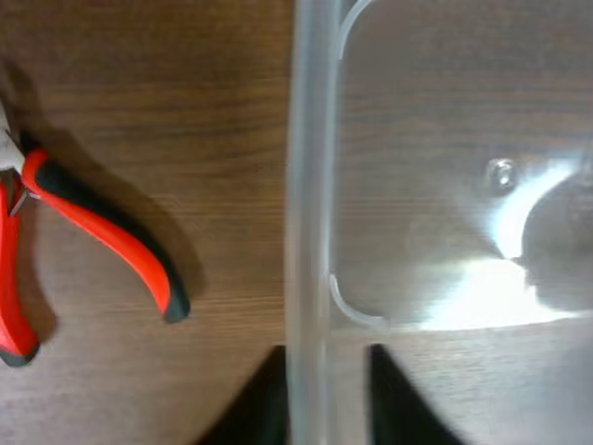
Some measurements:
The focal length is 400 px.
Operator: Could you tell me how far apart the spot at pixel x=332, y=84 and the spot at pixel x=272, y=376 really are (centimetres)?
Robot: 11.6cm.
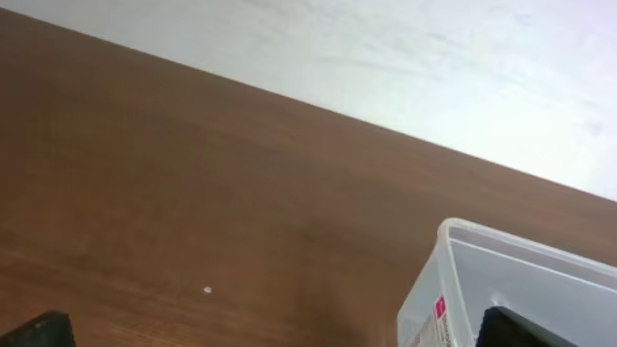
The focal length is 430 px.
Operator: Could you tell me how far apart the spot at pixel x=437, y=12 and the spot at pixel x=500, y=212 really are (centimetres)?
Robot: 26.8cm.
